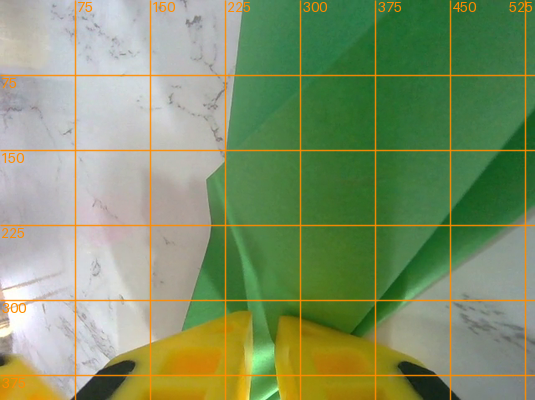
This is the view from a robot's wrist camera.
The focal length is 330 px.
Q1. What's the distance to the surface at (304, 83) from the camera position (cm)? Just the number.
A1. 7.3

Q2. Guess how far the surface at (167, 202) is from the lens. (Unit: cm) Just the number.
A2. 11.9

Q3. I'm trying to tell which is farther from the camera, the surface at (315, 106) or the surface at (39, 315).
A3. surface at (39, 315)

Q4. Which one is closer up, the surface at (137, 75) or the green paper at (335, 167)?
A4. green paper at (335, 167)

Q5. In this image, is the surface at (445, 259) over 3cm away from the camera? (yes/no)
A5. yes

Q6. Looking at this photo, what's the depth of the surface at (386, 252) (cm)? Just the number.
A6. 6.6

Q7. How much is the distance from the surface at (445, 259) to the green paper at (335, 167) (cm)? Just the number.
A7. 2.8

